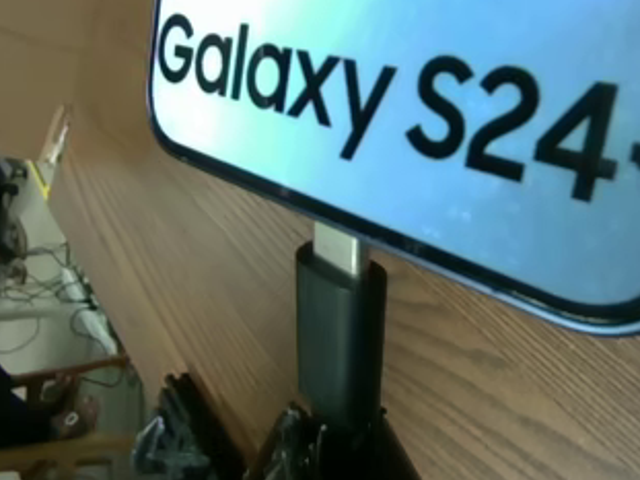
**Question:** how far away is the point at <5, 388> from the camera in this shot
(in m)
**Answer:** 2.02 metres.

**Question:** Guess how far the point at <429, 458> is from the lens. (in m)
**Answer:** 0.37 metres.

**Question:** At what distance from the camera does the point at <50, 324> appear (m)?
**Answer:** 3.12 metres.

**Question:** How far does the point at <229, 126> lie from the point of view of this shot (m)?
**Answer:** 0.08 metres.

